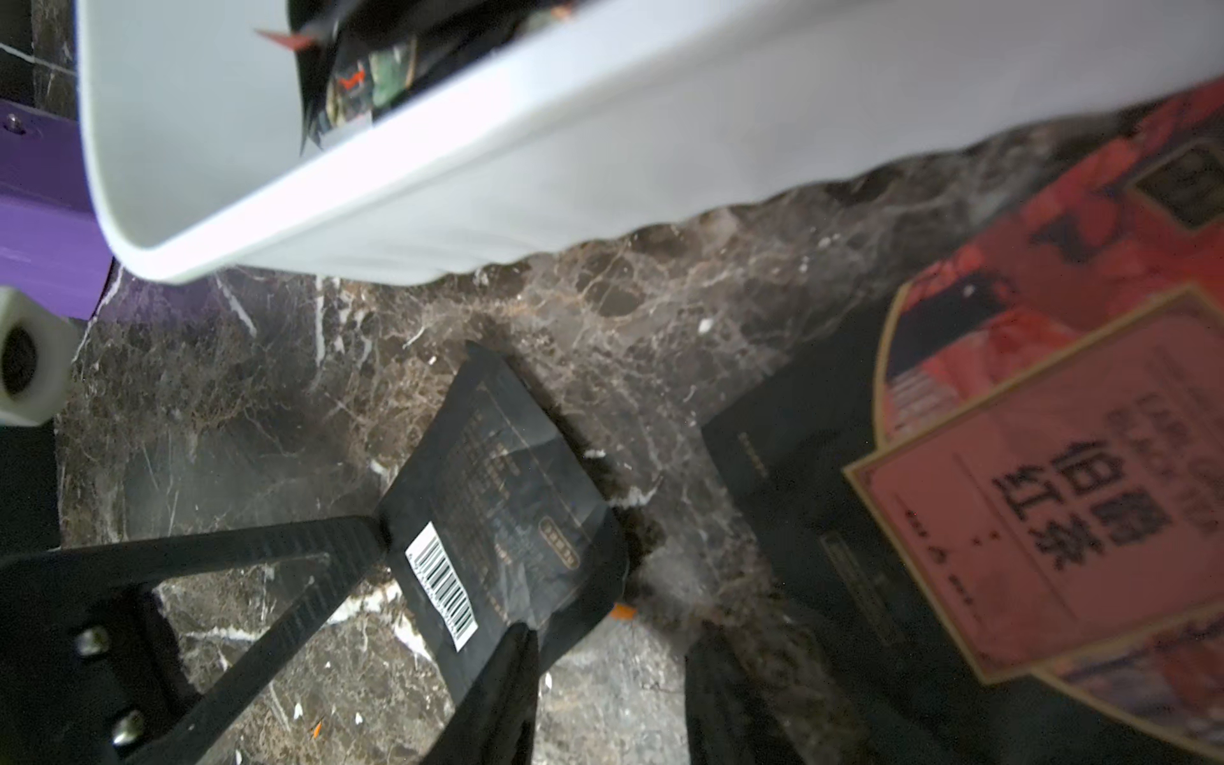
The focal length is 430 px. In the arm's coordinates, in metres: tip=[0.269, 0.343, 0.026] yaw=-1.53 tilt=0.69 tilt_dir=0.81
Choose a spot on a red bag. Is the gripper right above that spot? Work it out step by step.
Red bag: at (1034, 503)
Going straight down, the gripper lands at: (634, 612)
Error right in the image ≈ 0.072 m
Error up in the image ≈ 0.034 m
Image right, in the arm's axes = (cos(yaw), sin(yaw)) = (cos(-1.53), sin(-1.53)) = (0.041, -0.999)
Image up, in the arm's axes = (-sin(yaw), cos(yaw)) = (0.999, 0.041)
Move = error right × image right + error up × image up = 0.072 × (0.041, -0.999) + 0.034 × (0.999, 0.041) = (0.037, -0.071) m
New position = tip + move = (0.269, 0.343) + (0.037, -0.071) = (0.306, 0.272) m
Distance to move = √(0.037² + (-0.071)²) = 0.080 m
Lined up (within 0.02 m)? 0.080 ≥ 0.02, so no
